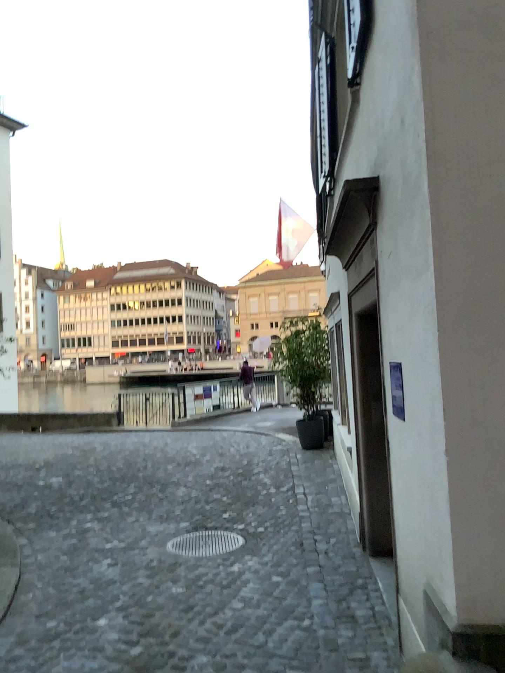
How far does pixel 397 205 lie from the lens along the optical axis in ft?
8.28

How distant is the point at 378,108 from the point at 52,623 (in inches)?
142

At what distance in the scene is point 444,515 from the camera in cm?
214

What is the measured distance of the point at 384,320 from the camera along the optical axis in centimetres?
299

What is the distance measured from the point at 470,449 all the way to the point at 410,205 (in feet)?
3.19

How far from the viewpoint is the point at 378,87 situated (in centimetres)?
283

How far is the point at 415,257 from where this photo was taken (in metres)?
2.21

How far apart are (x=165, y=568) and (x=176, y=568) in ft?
0.27

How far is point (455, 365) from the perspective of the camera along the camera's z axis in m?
1.98

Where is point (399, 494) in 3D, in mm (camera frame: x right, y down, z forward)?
(671, 746, 2529)

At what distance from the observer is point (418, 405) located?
231cm

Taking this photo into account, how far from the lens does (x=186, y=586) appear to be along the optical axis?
4.05 meters

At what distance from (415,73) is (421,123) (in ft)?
0.64

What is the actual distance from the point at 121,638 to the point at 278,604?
1.04m

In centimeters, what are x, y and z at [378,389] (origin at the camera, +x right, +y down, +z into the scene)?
(99, 47, 435)

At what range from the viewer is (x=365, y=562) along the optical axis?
444 centimetres

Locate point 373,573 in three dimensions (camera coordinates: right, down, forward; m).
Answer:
(0.92, 1.84, 4.23)

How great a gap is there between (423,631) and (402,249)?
1555 mm
